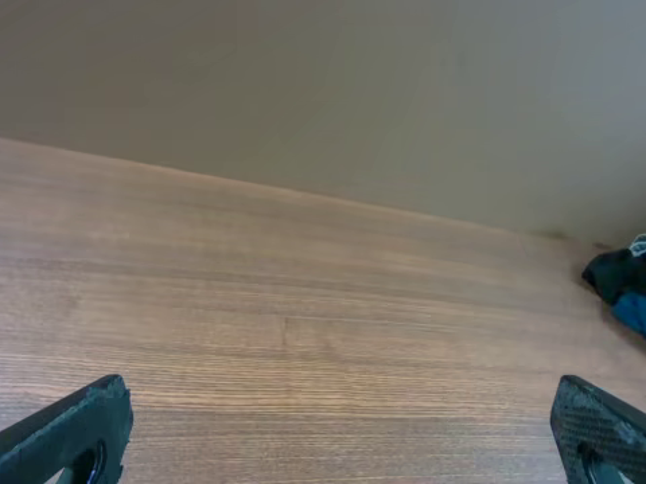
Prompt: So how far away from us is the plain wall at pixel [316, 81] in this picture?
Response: Maybe 554 millimeters.

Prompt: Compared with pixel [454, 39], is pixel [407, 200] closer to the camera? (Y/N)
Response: N

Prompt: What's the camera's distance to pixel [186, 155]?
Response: Roughly 587 millimeters.

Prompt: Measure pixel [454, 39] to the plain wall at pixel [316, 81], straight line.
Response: 181 millimeters or so.

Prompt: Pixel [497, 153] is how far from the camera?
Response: Estimated at 639 millimeters.

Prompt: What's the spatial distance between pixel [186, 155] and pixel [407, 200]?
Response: 323 millimeters or so.

